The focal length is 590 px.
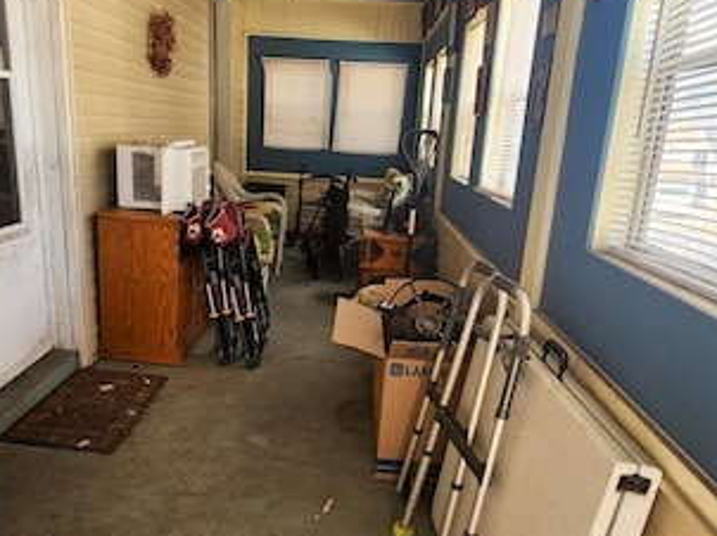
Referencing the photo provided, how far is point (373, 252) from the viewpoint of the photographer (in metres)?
5.04

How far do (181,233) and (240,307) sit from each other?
573mm

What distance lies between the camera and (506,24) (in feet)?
11.3

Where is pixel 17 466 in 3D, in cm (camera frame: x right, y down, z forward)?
(-146, 85, 239)

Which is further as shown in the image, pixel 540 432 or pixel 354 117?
pixel 354 117

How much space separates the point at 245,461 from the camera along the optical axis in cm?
260

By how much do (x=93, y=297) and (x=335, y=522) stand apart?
218 centimetres

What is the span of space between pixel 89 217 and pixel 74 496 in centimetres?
178

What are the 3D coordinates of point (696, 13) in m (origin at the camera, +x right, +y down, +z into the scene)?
(0.82, -0.62, 1.56)

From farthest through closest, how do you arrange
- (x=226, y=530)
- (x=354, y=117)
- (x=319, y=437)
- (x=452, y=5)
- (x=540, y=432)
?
1. (x=354, y=117)
2. (x=452, y=5)
3. (x=319, y=437)
4. (x=226, y=530)
5. (x=540, y=432)

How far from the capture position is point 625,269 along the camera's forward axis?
1.63 metres

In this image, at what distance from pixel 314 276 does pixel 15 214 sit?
354 centimetres

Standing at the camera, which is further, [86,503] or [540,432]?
[86,503]

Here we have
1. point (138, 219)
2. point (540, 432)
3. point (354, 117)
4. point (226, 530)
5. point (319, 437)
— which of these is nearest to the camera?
point (540, 432)

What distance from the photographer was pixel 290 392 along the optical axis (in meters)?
3.36

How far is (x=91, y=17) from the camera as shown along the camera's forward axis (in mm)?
3406

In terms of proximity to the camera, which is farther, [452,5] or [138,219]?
[452,5]

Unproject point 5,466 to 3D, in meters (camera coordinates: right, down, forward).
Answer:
(-1.51, 0.85, 2.38)

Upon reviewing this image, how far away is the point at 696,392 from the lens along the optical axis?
1.26 meters

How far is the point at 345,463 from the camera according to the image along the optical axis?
8.71 feet

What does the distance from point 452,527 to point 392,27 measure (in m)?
6.84

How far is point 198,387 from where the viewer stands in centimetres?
331

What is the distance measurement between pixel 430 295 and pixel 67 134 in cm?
213
